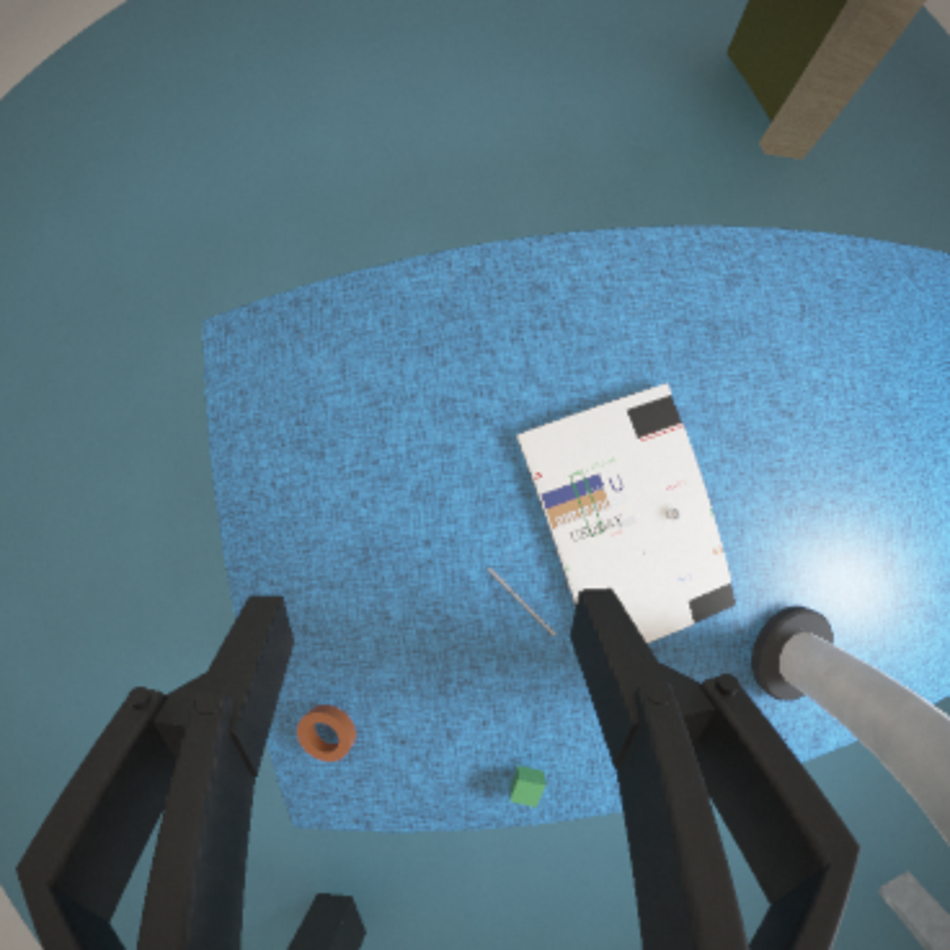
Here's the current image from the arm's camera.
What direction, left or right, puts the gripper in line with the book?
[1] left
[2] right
2
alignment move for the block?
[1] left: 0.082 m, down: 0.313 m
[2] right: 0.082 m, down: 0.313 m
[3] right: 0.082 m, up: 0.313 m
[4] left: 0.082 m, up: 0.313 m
2
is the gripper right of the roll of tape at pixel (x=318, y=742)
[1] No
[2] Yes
2
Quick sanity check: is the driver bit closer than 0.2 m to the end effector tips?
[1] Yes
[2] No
2
